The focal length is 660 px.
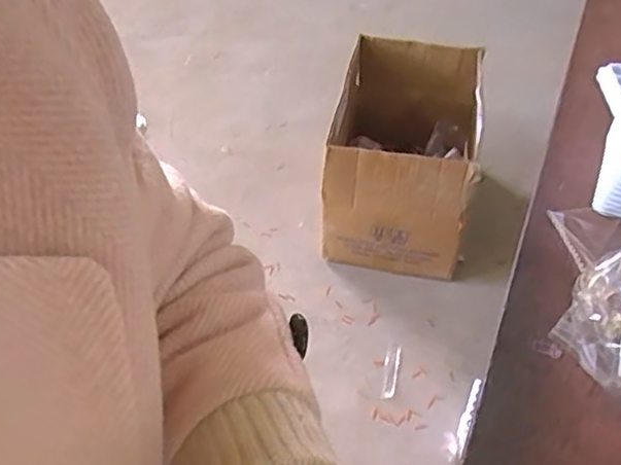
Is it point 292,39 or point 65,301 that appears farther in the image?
point 292,39

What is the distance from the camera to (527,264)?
46.7 centimetres

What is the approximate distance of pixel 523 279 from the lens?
18.01 inches

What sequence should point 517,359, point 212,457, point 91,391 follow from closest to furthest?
1. point 91,391
2. point 212,457
3. point 517,359

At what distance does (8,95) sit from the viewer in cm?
22.4

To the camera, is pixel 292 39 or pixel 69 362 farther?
pixel 292 39

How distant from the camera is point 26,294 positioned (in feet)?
0.731

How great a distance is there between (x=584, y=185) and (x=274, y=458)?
1.177 ft

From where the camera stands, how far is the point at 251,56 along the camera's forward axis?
1960 mm

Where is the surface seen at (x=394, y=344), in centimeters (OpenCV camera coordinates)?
(16.3, 21.6, 126.5)

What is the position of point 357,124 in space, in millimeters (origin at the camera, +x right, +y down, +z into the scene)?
(114, -258, 1572)

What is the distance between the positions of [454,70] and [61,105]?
4.115 feet

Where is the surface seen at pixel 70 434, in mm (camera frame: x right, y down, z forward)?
(-83, 70, 229)

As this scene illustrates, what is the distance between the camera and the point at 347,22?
1.978 metres

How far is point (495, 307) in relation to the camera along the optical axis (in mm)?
1278

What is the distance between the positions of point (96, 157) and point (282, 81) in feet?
5.476

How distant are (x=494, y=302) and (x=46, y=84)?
117.0 cm

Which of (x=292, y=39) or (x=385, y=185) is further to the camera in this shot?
(x=292, y=39)

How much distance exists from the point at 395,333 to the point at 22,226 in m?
1.096

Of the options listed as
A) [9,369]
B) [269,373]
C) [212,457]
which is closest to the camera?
[9,369]

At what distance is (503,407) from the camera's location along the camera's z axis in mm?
398

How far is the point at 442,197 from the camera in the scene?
1182mm

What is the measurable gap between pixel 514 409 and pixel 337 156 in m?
0.817
